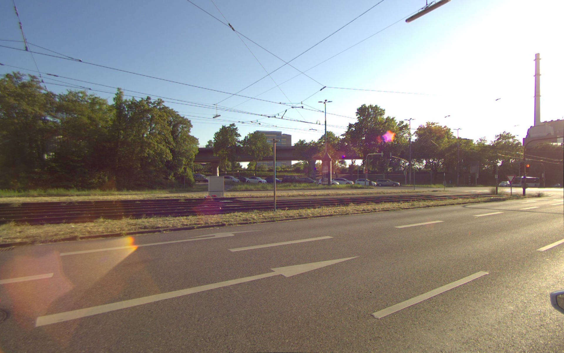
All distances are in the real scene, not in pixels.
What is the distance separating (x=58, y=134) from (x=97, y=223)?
41.1m

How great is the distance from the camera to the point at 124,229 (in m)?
8.04

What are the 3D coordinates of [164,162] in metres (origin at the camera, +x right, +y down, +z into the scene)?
(-17.25, -2.26, 41.49)

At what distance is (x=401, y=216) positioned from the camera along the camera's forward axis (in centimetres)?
1156

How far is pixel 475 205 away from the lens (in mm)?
16516

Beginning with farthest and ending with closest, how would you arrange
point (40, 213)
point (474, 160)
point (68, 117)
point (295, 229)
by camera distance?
point (474, 160) → point (68, 117) → point (40, 213) → point (295, 229)

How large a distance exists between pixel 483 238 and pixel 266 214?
6.77m

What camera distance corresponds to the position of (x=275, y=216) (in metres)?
10.9

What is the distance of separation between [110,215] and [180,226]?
136 inches

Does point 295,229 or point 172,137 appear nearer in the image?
point 295,229

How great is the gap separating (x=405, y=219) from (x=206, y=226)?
705 cm

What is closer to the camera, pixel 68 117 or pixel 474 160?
pixel 68 117

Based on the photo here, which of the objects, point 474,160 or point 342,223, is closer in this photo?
point 342,223

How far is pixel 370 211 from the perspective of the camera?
1301 centimetres

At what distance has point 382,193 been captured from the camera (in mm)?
28205

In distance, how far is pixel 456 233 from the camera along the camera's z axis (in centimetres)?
792

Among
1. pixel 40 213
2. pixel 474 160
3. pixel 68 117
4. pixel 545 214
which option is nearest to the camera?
pixel 40 213

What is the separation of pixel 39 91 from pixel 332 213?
34172 mm

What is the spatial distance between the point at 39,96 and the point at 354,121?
55743 mm

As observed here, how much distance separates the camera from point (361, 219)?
1050 cm

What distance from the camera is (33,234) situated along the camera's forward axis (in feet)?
22.9

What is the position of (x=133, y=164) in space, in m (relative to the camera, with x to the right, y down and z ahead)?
(-21.24, -1.86, 40.69)

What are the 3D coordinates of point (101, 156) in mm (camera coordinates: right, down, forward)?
(-21159, -2469, 33467)
